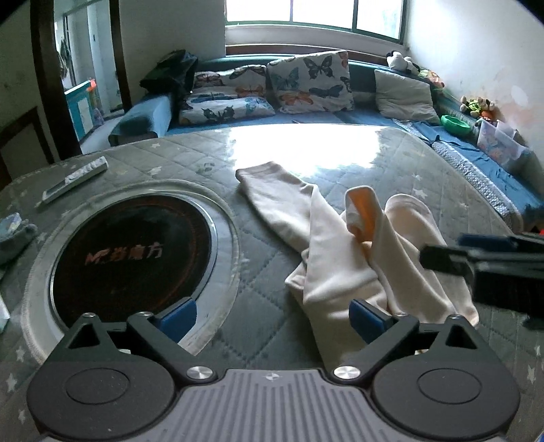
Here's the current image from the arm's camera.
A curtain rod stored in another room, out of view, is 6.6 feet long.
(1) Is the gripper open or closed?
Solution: It looks open.
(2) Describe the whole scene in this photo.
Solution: A grey table with a round dark panel set into it fills much of the view, and a crumpled beige and cream garment or cloth lies on top. Behind it is a blue cushioned seat with patterned pillows under a window. Dark gripper parts show along the bottom and at the right edge.
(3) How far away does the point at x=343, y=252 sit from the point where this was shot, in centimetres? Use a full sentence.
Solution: The point at x=343, y=252 sits 21.0 cm from the camera.
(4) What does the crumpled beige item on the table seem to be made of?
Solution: It seems to be made of soft fabric.
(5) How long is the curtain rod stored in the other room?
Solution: The curtain rod is 6.6 feet long.
